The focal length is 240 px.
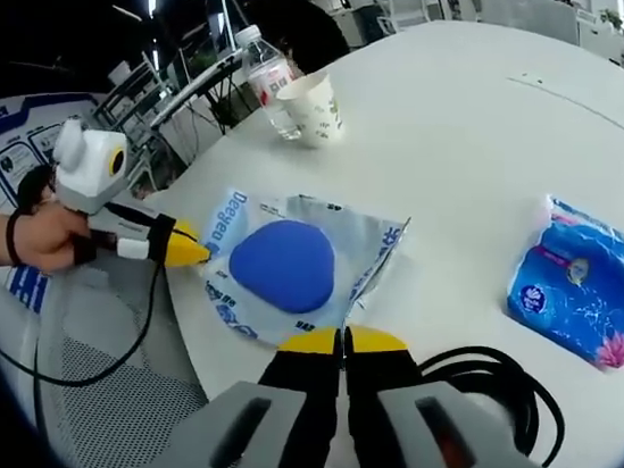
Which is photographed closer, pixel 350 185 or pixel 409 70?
pixel 350 185

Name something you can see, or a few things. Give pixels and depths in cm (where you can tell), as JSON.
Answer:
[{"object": "black coiled cable", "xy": [496, 376]}, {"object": "packet", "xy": [362, 258], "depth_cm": 17.0}, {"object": "blue tissue pack", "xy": [581, 294]}]

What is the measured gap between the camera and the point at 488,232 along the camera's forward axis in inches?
5.61

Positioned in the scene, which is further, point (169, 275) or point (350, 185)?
point (169, 275)

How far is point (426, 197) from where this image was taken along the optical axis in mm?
183

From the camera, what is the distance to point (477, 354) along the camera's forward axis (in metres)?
0.105

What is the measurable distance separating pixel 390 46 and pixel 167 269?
720 millimetres

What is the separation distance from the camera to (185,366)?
7.69 inches

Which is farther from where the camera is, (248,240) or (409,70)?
(409,70)

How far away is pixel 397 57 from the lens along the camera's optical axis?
1.326 feet

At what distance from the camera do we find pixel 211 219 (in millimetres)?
239

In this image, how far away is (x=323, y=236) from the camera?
0.190m

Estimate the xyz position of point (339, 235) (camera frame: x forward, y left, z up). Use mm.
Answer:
(186, -21, -1)

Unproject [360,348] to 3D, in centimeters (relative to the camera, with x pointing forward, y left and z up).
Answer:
(8.6, -1.8, -4.5)

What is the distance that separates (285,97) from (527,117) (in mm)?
307

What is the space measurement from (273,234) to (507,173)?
0.725 ft

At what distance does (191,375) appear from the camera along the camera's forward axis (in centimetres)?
18.7

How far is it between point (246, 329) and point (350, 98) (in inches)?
14.27
